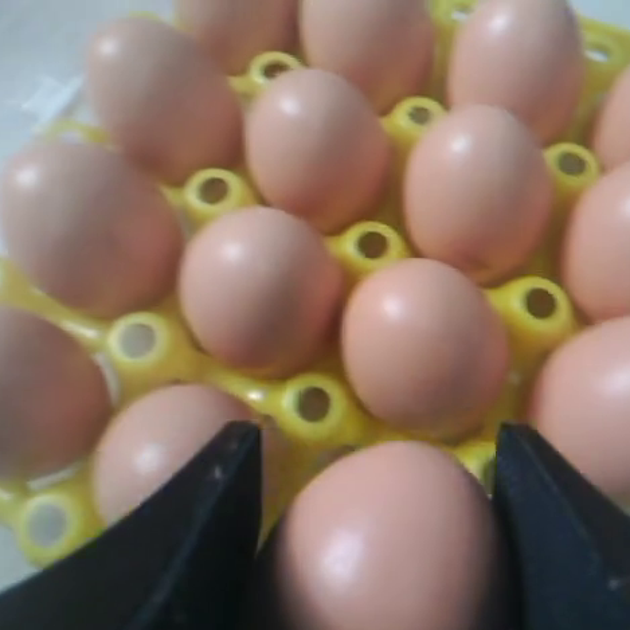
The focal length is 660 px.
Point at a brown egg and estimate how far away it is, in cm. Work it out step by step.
Position in the image: (387, 551)
Edge pixels: (280, 543), (493, 543)
Span in the image = 493 − 280 = 213 px
True span ≈ 3.2 cm
Depth = focal length × true span ÷ span in the image = 660 × 3.2 ÷ 213 = 9.9 cm
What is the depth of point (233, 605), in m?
0.101
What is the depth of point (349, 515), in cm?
9.7
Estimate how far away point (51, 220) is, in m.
0.162
